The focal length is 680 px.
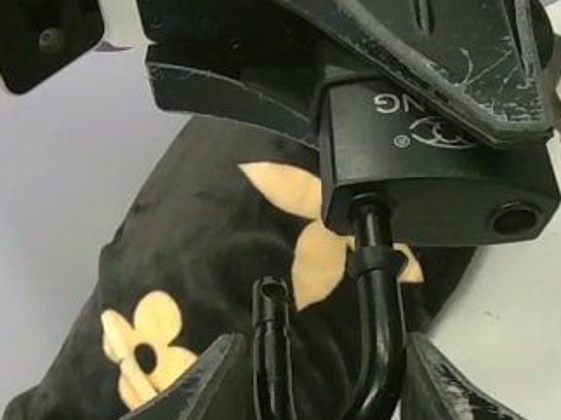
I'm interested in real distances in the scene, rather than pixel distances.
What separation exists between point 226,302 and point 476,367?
0.203 meters

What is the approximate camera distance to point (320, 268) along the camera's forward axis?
1.741 ft

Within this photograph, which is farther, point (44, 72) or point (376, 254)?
point (44, 72)

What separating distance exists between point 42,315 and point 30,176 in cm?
14.8

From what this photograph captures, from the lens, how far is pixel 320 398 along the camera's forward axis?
51.7 centimetres

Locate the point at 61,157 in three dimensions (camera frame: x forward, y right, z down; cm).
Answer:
(76.8, -23.9, -5.7)

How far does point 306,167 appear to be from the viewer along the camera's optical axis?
0.560 m

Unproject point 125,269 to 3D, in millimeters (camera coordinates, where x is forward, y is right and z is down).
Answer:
(568, -127, 50)

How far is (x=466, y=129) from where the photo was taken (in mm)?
144

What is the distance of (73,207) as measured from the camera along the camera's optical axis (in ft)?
2.490

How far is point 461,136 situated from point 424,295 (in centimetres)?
42.7

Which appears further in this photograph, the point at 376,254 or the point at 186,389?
the point at 376,254

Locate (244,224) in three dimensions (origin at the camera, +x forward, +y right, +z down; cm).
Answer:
(54.2, -2.8, 1.2)

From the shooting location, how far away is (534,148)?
0.149 m

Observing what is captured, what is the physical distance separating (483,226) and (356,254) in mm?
35

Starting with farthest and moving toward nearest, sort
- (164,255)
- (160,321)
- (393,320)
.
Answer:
1. (164,255)
2. (160,321)
3. (393,320)

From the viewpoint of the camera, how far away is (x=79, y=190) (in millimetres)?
770

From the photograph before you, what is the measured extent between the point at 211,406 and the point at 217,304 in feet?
1.365

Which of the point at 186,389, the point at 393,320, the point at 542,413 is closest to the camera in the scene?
the point at 186,389

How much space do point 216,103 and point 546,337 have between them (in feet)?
1.221

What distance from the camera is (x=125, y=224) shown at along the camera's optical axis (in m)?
0.630

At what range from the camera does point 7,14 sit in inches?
8.10

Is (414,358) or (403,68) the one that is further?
(403,68)
